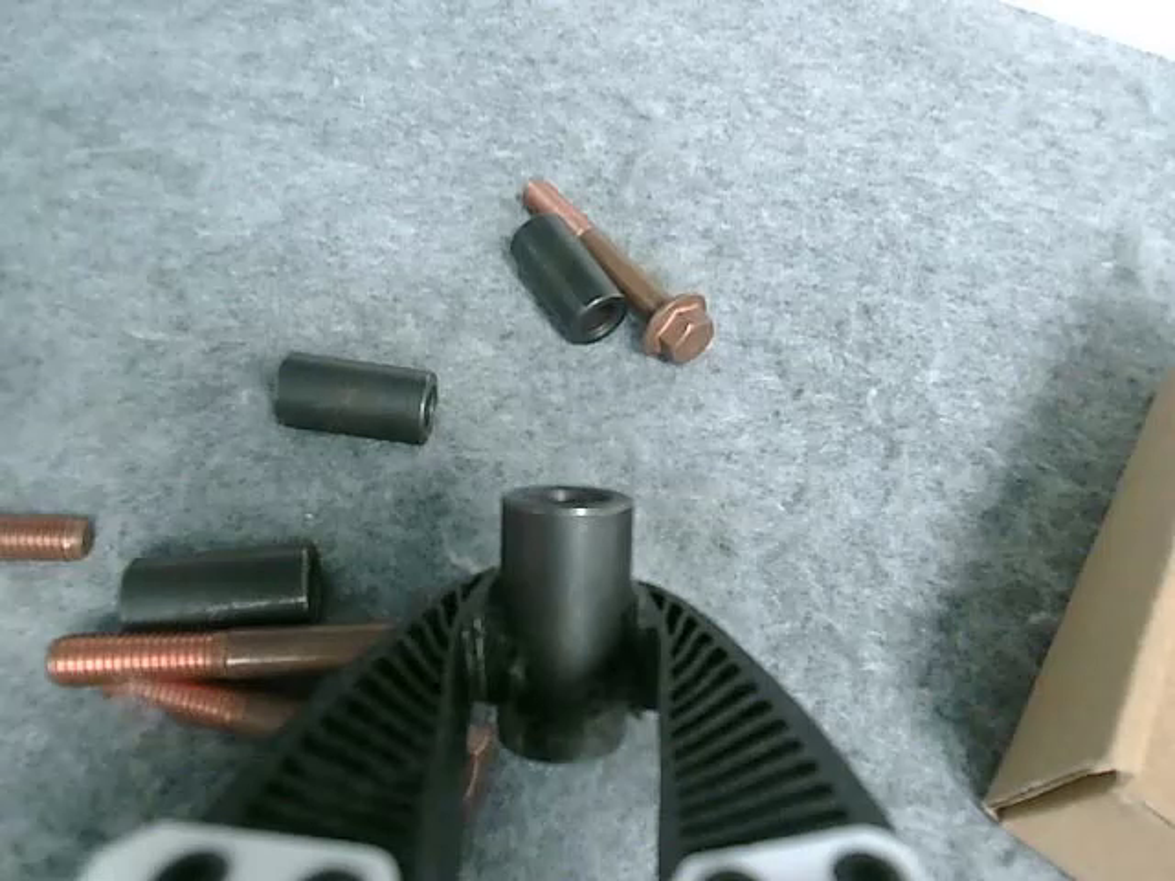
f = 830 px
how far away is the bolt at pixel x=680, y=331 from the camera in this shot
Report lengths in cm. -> 20.7 cm
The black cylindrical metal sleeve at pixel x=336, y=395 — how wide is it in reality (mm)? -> 16 mm
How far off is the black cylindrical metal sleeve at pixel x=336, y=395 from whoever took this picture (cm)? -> 18.2 cm
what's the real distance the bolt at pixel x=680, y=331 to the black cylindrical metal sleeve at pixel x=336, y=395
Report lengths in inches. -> 3.3 in
